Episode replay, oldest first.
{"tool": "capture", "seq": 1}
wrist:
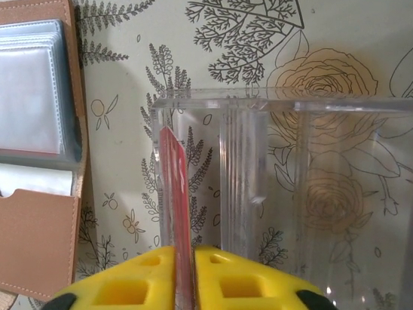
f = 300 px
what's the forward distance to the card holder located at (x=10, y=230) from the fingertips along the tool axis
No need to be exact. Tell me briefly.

I'd say 6cm.

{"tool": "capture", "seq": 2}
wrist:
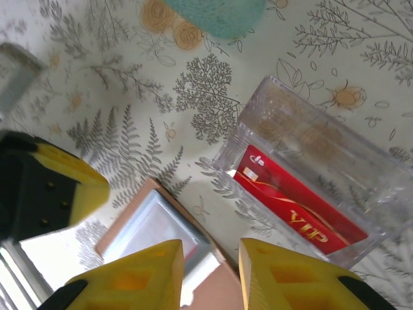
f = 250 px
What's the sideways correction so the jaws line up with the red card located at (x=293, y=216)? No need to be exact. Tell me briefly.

Something like 6cm to the right.

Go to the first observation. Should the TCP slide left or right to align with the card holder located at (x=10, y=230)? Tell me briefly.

Easy: left.

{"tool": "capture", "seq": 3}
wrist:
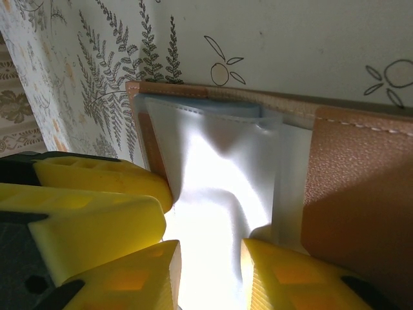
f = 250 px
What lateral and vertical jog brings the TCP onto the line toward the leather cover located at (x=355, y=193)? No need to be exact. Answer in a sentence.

Move 3cm to the right and 4cm up to align with the leather cover located at (x=355, y=193).

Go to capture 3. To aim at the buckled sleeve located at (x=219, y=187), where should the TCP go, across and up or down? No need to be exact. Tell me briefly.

0cm to the right and 2cm up.

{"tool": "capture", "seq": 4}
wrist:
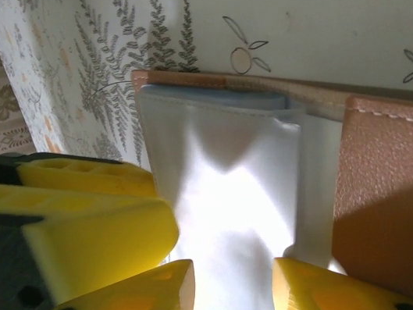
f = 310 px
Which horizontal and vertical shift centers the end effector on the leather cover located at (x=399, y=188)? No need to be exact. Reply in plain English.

Needs 3cm to the right and 4cm up to point at the leather cover located at (x=399, y=188).

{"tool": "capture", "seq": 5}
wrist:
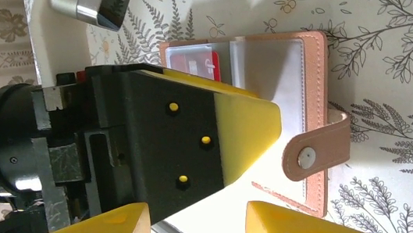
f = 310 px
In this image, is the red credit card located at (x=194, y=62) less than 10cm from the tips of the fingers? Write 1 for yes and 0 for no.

0

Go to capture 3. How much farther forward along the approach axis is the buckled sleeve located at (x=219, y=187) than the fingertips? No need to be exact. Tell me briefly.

1cm ahead.

